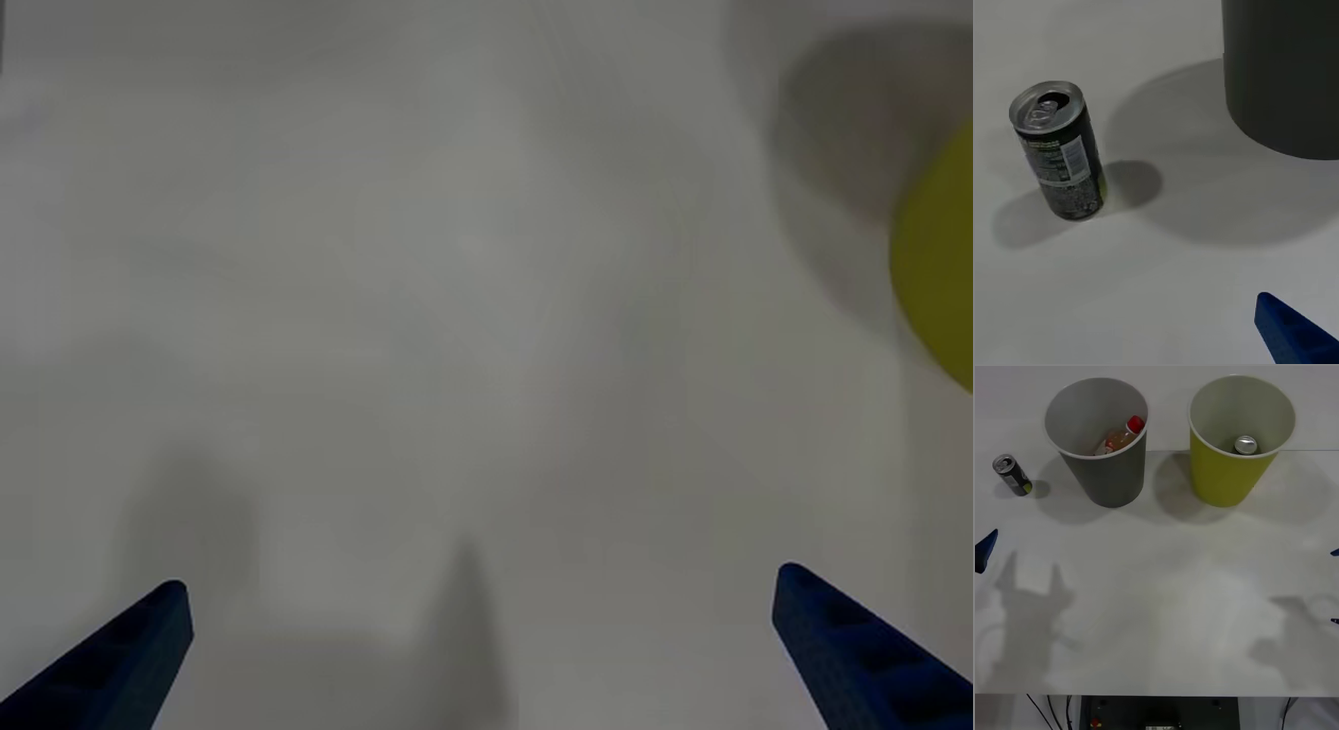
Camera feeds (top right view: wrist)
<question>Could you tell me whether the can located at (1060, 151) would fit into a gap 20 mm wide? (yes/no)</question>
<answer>no</answer>
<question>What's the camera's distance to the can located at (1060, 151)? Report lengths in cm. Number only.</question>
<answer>28.1</answer>
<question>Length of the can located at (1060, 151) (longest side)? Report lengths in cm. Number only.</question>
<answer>11.3</answer>
